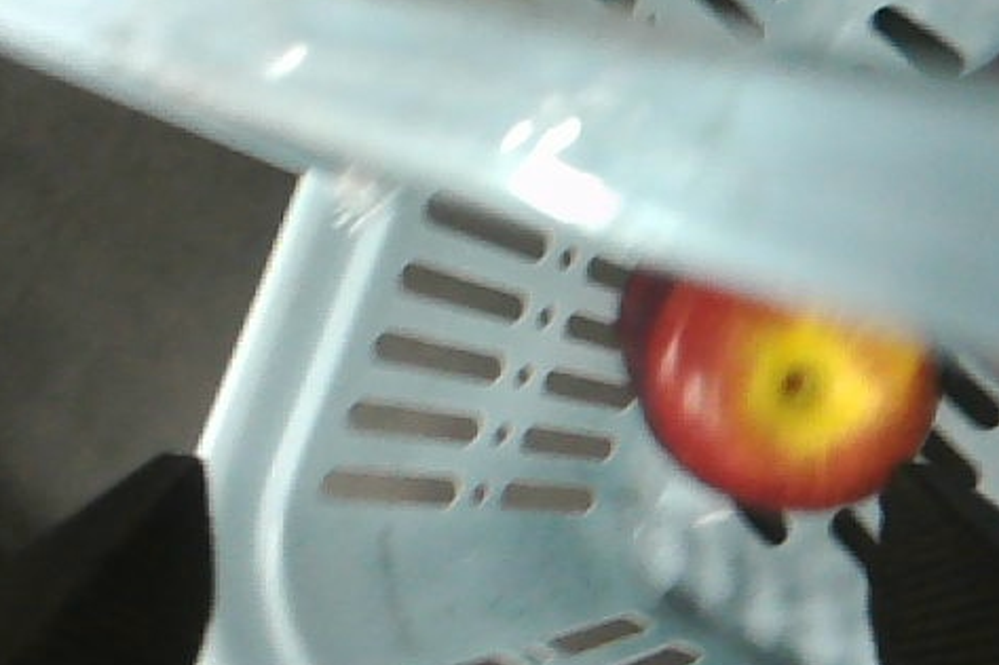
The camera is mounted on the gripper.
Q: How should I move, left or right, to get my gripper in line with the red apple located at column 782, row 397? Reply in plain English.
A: To grasp the red apple located at column 782, row 397, the jaws have to slide right.
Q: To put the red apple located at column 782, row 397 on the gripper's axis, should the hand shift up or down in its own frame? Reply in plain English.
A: For pointing at the red apple located at column 782, row 397, the required vertical shift in the gripper frame is down.
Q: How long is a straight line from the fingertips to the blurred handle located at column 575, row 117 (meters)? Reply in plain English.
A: Straight-line range from the fingertips to the blurred handle located at column 575, row 117: 0.054 m.
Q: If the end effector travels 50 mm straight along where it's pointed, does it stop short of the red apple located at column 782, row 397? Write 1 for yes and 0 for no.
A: 1
